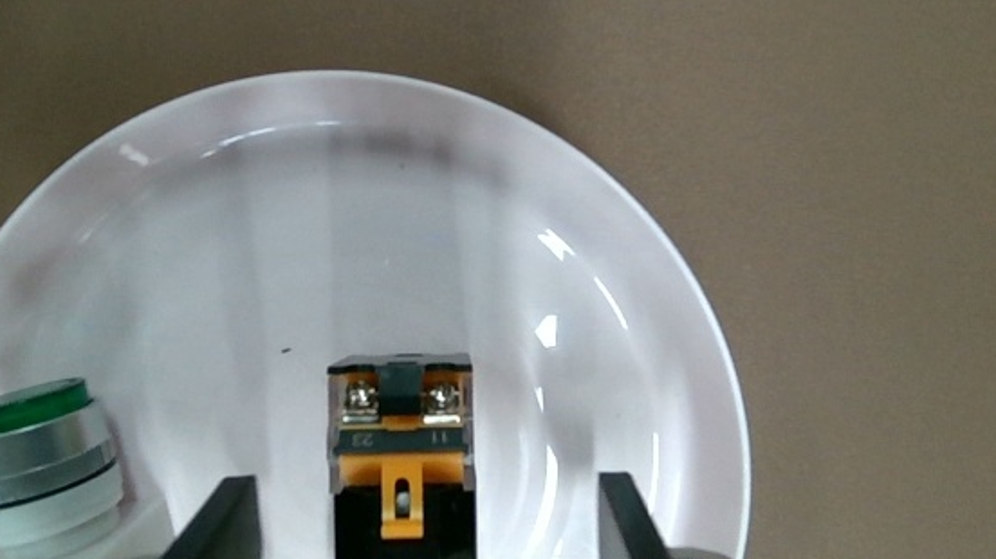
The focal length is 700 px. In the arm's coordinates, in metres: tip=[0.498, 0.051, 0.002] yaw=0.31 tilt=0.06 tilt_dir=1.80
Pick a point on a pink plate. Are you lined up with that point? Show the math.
Pink plate: at (612, 350)
Spot straight below the gripper: (427, 496)
Error right in the image ≈ 0.044 m
Error up in the image ≈ 0.034 m
Image right, in the arm's axes = (cos(yaw), sin(yaw)) = (cos(0.31), sin(0.31)) = (0.952, 0.305)
Image up, in the arm's axes = (-sin(yaw), cos(yaw)) = (-0.305, 0.952)
Move = error right × image right + error up × image up = 0.044 × (0.952, 0.305) + 0.034 × (-0.305, 0.952) = (0.032, 0.046) m
Goal = tip + move = (0.498, 0.051) + (0.032, 0.046) = (0.530, 0.097) m
Length of the move = √(0.032² + 0.046²) = 0.056 m
Lined up (within 0.02 m)? 0.056 ≥ 0.02, so no
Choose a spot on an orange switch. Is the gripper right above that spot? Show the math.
Orange switch: at (403, 476)
Spot straight below the gripper: (427, 496)
Error right in the image ≈ -0.003 m
Error up in the image ≈ 0.016 m
Image right, in the arm's axes = (cos(yaw), sin(yaw)) = (cos(0.31), sin(0.31)) = (0.952, 0.305)
Image up, in the arm's axes = (-sin(yaw), cos(yaw)) = (-0.305, 0.952)
Move = error right × image right + error up × image up = -0.003 × (0.952, 0.305) + 0.016 × (-0.305, 0.952) = (-0.008, 0.014) m
Goal = tip + move = (0.498, 0.051) + (-0.008, 0.014) = (0.490, 0.065) m
Length of the move = √((-0.008)² + 0.014²) = 0.016 m
Lined up (within 0.02 m)? 0.016 < 0.02, so yes
